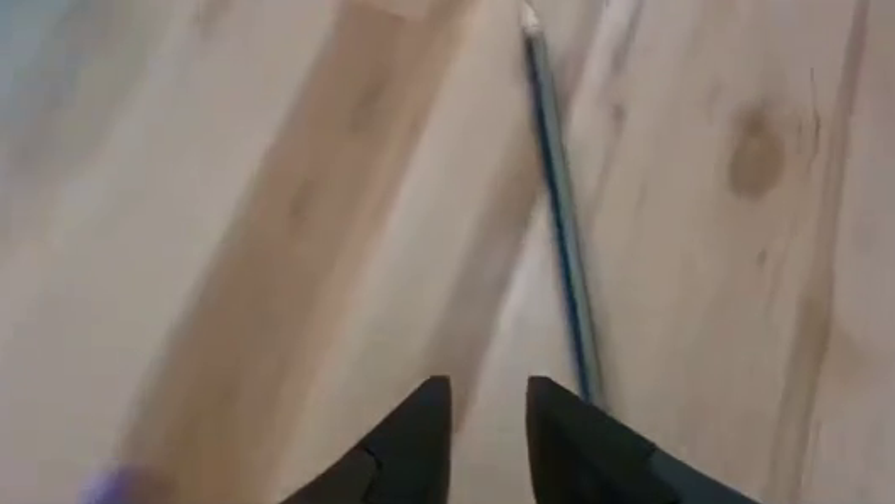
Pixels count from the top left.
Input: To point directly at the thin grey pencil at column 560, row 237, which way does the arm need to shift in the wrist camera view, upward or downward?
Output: up
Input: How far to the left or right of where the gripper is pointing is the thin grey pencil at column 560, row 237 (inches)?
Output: 1.0 inches to the right
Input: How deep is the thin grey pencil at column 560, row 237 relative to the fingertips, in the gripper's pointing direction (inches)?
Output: 3.0 inches
